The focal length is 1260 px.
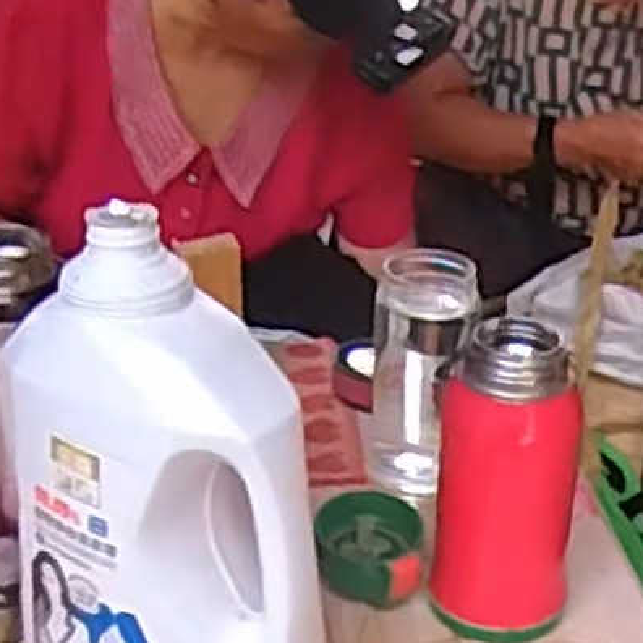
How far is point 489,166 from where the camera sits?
1.653 metres

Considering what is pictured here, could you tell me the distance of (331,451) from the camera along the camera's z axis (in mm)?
929

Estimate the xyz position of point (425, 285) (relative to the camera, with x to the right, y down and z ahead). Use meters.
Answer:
(0.071, -0.024, 0.859)

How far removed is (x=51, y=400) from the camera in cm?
57.2

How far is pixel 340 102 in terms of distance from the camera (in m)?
1.313

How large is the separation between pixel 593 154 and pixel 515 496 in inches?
35.60

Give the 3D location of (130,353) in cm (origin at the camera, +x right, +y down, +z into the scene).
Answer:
(-8.1, 1.4, 55.1)

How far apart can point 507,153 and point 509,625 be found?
1.034 metres

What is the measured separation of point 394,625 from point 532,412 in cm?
16.8

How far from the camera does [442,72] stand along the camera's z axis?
1.585 m

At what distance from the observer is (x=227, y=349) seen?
561mm

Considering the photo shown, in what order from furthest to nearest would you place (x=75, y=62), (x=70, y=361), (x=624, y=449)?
(x=624, y=449)
(x=75, y=62)
(x=70, y=361)

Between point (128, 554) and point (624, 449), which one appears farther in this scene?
point (624, 449)

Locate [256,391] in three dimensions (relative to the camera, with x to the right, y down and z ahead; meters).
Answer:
(-0.028, 0.031, 0.559)

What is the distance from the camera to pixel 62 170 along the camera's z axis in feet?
4.043

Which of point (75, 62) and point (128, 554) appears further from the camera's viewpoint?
point (75, 62)

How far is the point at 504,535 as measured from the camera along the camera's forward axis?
702mm

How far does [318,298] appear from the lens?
146.5 centimetres

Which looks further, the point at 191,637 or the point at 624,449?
the point at 624,449

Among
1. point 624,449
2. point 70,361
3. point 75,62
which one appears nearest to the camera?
point 70,361

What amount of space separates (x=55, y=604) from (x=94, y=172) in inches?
26.77

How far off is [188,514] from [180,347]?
86 mm

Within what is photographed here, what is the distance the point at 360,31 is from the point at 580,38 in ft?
1.997
